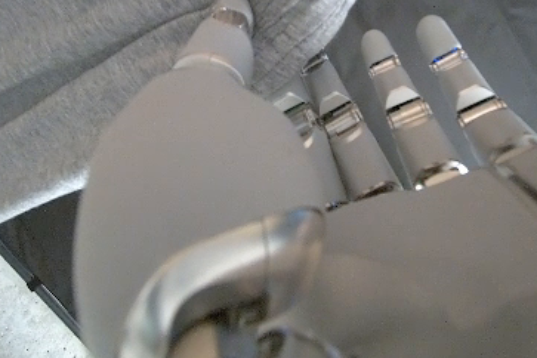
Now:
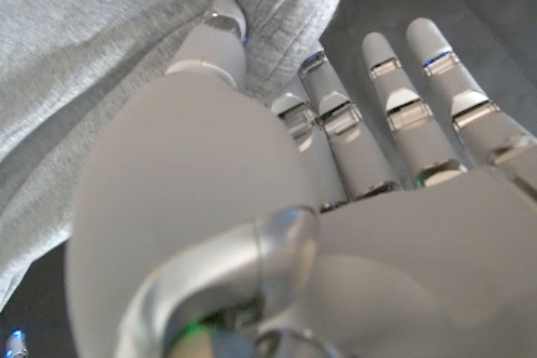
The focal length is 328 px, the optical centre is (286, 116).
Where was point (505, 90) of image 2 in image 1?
[480, 18]
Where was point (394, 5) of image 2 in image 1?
out of view
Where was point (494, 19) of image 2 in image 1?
out of view
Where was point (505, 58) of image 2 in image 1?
out of view
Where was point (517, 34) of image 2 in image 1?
out of view
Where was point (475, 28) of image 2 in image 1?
out of view
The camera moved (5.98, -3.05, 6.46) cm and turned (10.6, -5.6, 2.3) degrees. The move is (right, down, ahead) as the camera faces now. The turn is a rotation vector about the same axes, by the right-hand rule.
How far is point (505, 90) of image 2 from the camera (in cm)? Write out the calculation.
In image 1: (480, 18)
Lens distortion: small, but non-square pixels can throw off triangulation
Depth ~ 48.7 cm
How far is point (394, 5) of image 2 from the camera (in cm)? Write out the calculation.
In image 1: out of view, so can't triangulate
Depth ~ 52.1 cm
